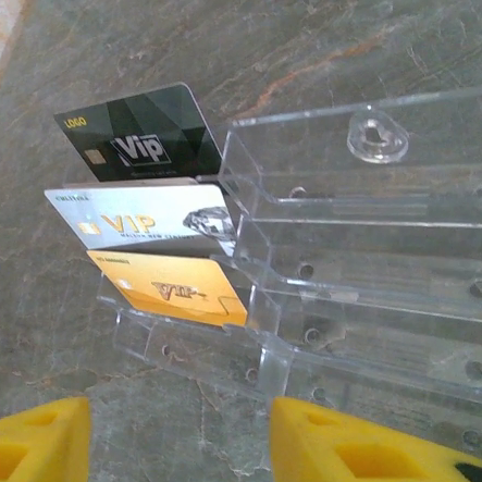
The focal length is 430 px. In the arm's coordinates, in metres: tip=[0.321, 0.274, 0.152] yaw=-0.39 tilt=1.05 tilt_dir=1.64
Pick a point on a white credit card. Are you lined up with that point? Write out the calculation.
White credit card: pixel (181, 220)
Where the gripper would land, going straight down: (361, 435)
Error right in the picture ≈ -0.034 m
Error up in the picture ≈ 0.083 m
Picture right, in the arm's axes = (cos(yaw), sin(yaw)) = (cos(-0.39), sin(-0.39)) = (0.925, -0.380)
Picture up, in the arm's axes = (-sin(yaw), cos(yaw)) = (0.380, 0.925)
Move = error right · picture right + error up · picture up = -0.034 · (0.925, -0.380) + 0.083 · (0.380, 0.925) = (0.000, 0.090) m
Goal = tip + move = (0.321, 0.274) + (0.000, 0.090) = (0.321, 0.364) m
Length of the move = √(0.000² + 0.090²) = 0.090 m
Lined up (within 0.02 m)? 0.090 ≥ 0.02, so no
